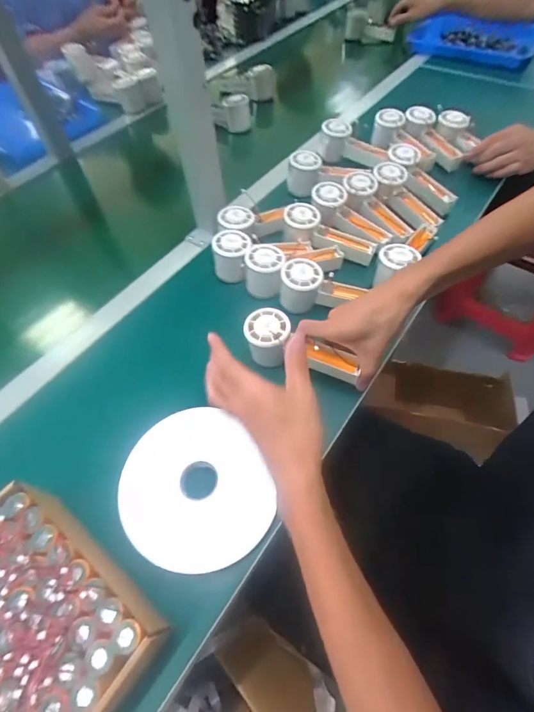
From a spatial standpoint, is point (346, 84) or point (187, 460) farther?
point (346, 84)

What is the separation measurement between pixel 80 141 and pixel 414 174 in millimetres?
857

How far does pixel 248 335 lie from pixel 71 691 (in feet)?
1.14

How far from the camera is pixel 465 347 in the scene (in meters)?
1.30

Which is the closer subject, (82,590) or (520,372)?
(82,590)

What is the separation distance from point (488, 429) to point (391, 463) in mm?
489

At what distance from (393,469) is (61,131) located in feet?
2.84

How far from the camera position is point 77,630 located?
0.28 meters

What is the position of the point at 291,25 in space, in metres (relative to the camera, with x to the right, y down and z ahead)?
(0.071, -0.979, 1.084)

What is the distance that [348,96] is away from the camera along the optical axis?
1.18m

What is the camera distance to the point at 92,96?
3.027 feet

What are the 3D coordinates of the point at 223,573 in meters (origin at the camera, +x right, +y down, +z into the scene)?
(-0.041, 0.208, 0.351)

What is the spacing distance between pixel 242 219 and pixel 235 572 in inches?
18.37

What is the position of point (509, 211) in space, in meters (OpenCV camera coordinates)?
(0.240, -0.143, 0.363)

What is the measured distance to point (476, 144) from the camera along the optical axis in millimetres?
658

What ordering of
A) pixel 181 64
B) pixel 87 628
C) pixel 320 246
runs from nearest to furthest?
1. pixel 87 628
2. pixel 181 64
3. pixel 320 246

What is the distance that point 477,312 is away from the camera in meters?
1.23

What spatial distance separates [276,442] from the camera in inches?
11.69

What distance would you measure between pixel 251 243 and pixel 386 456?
1.246 feet

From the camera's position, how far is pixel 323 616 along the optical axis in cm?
25.9

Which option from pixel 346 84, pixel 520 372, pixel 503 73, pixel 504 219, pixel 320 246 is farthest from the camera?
pixel 520 372

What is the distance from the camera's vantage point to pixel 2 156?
2.520 feet

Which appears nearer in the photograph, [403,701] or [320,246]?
[403,701]
